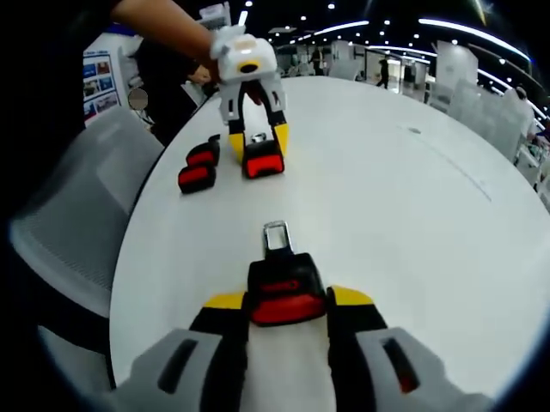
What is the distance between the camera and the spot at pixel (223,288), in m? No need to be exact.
Roughly 0.13 m.

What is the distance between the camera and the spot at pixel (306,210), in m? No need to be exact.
Roughly 0.19 m.

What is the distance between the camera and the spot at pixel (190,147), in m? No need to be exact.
Roughly 0.36 m.

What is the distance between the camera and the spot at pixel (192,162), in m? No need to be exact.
Roughly 0.25 m.

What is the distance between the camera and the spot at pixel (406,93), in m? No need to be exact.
Roughly 3.36 m.

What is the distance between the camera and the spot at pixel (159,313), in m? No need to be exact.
Roughly 0.12 m.

